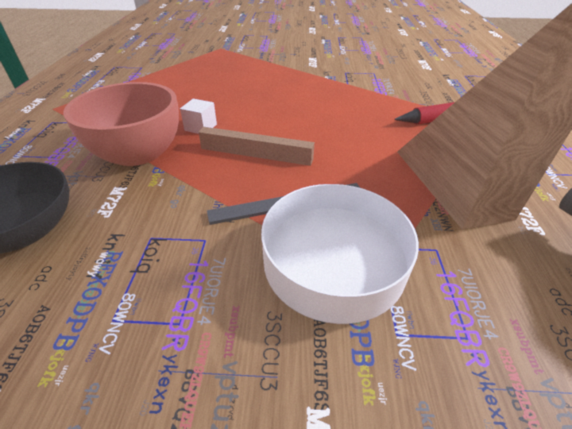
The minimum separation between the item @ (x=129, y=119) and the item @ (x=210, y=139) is 2.0 cm.
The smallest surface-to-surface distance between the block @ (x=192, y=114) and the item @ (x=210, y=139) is 1.7 cm.
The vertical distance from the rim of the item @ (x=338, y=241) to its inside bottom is 2.3 cm.
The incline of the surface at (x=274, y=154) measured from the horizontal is 90 degrees.
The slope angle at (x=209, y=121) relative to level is 90 degrees.
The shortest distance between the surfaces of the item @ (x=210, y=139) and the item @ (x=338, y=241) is 6.7 cm.
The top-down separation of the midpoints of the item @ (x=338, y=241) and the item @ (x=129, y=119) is 23.1 cm.
